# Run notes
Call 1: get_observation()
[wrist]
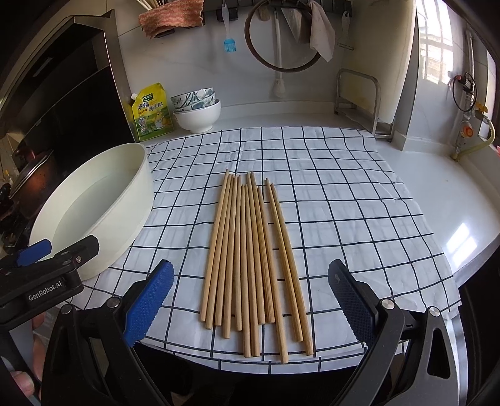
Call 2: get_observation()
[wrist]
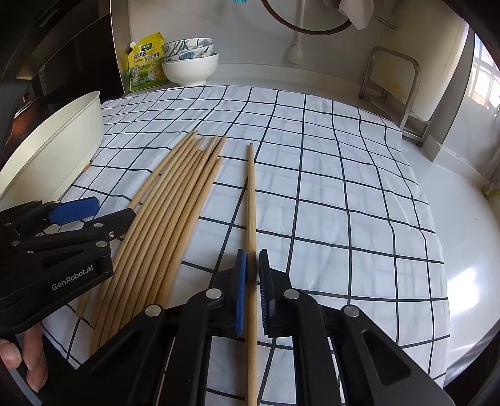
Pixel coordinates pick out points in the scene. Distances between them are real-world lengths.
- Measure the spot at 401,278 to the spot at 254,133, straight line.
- 0.22 meters
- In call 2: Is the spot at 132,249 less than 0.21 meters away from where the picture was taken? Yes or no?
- yes
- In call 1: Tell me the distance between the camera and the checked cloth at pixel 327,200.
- 0.26 meters
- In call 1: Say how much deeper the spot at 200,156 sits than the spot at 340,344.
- 0.25 meters
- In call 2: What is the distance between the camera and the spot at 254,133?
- 0.22 meters
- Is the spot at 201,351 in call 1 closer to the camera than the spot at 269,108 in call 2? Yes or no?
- yes
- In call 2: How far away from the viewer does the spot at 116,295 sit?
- 0.10 meters
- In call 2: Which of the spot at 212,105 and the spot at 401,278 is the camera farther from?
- the spot at 212,105
